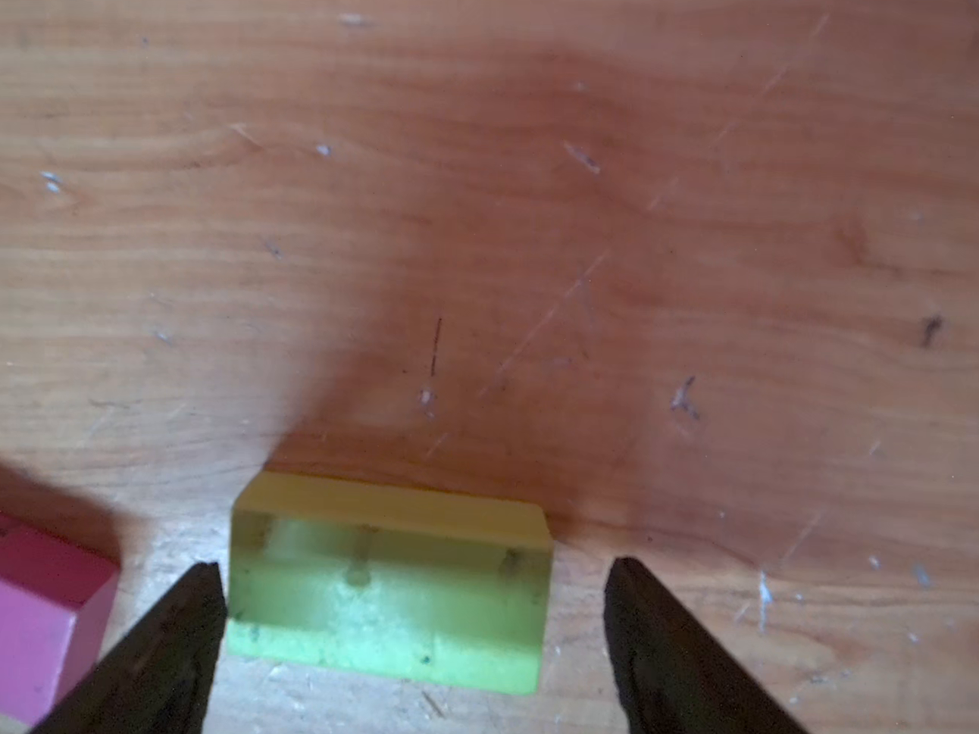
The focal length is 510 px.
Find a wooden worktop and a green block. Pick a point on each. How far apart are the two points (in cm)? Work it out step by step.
Wooden worktop: pixel (413, 129), depth ≈ 10.2 cm
Green block: pixel (381, 585), depth ≈ 9.0 cm
Difference in the image plane ≈ 7.9 cm
Depth difference = 10.2 - 9.0 = 1.2 cm
Distance = √(difference in the image plane² + depth difference²) = √(7.9² + 1.2²) = 8.0 cm
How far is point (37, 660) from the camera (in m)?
0.10
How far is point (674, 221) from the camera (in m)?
0.10
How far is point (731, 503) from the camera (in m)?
0.10
